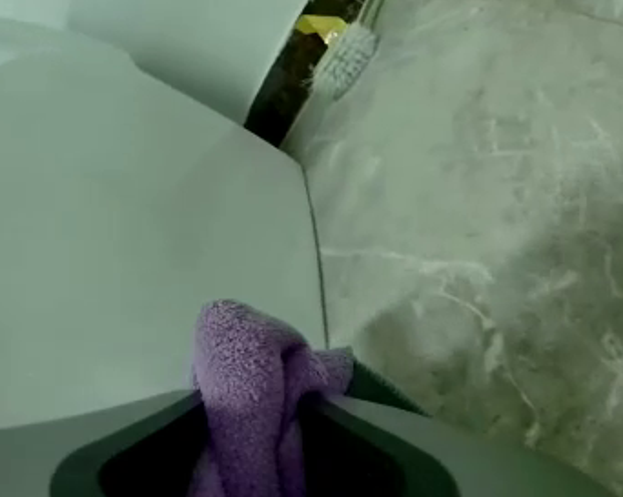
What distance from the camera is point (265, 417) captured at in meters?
0.077

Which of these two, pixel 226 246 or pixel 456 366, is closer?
pixel 456 366

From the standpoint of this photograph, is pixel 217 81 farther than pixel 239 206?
Yes

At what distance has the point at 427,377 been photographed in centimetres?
14.1

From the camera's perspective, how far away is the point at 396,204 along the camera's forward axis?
0.717 feet

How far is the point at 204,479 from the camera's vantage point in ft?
0.224

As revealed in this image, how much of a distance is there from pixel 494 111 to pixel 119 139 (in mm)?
297

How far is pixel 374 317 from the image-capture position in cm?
19.4

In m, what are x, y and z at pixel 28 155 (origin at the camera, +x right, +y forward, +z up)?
(-0.206, 0.134, 0.074)

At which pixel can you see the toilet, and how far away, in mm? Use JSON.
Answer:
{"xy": [42, 261], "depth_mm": 117}

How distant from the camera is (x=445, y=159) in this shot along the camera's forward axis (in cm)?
18.8

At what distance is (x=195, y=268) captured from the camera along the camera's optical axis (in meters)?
0.190

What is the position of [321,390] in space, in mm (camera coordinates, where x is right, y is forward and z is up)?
(5, 93, -51)

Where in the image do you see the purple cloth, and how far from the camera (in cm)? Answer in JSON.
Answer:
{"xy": [250, 414], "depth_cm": 7.6}

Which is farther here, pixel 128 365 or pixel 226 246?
pixel 226 246

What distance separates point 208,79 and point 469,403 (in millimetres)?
620

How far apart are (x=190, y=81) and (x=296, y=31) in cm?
22.9

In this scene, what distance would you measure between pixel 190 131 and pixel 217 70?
29.7cm

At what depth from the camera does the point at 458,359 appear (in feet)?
0.431
